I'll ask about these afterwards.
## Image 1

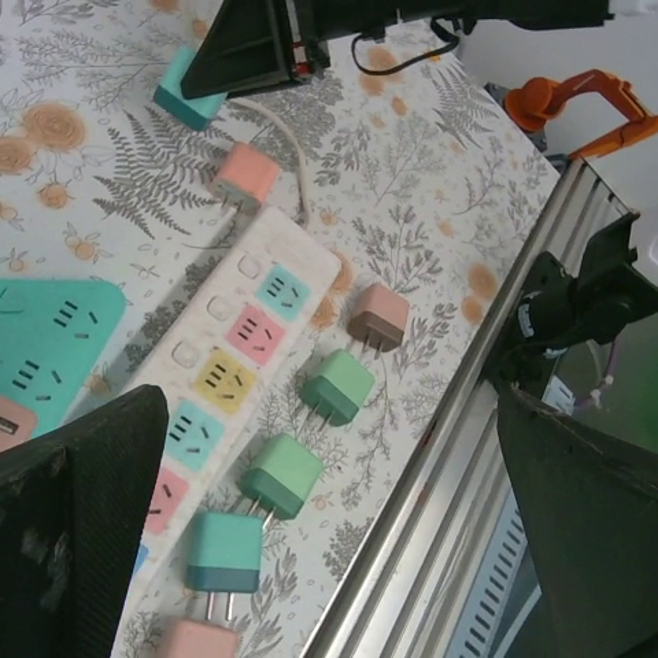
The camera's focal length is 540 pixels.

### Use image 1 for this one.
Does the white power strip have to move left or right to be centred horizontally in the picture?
right

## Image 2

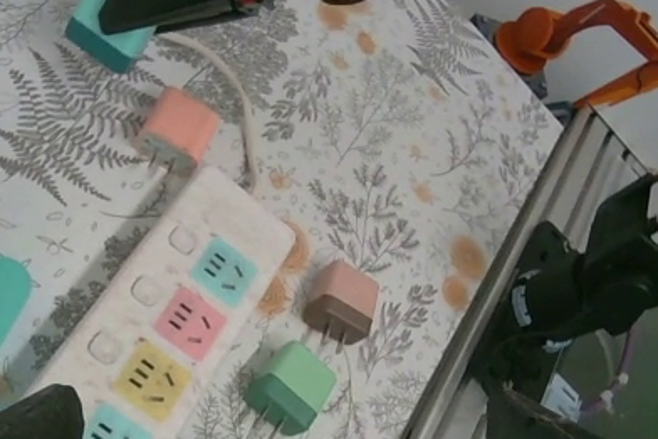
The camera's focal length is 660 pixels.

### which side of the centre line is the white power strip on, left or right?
left

